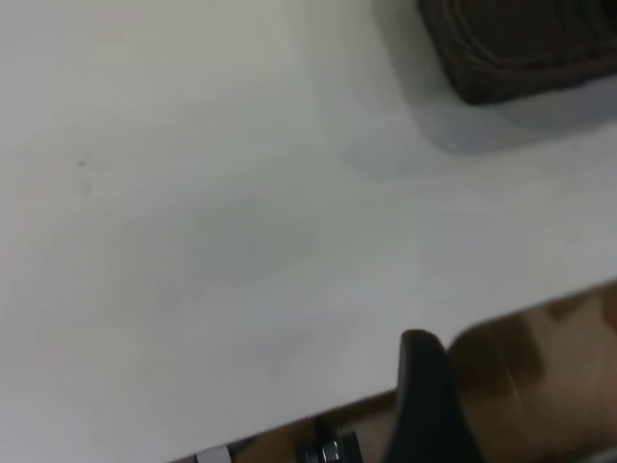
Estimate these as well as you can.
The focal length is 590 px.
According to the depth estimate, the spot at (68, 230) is forty-four centimetres from the camera.
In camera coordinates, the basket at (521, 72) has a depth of thirty-seven centimetres.
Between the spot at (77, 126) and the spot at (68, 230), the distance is nine centimetres.
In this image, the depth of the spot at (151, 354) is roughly forty-one centimetres.
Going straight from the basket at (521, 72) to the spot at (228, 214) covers twenty-two centimetres.
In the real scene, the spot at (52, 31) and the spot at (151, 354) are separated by twenty-nine centimetres, point to point.
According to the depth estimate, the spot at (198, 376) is forty centimetres from the camera.
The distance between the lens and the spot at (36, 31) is fifty centimetres.
